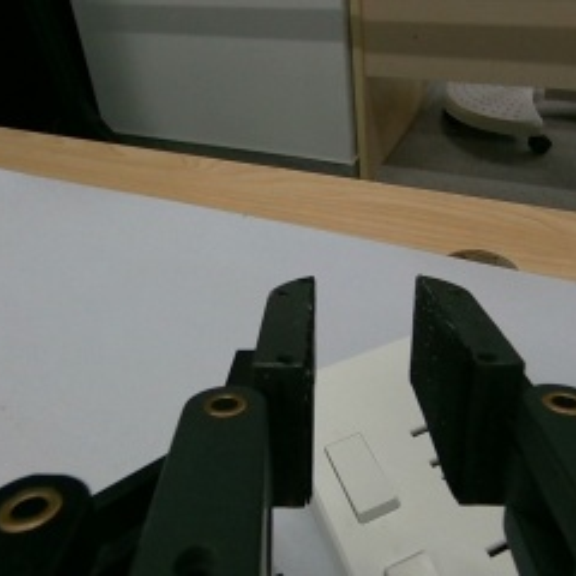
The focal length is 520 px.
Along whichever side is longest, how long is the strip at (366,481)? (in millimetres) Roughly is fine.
29
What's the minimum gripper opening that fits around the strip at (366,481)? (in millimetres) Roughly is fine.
14
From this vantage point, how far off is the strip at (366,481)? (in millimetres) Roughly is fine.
167
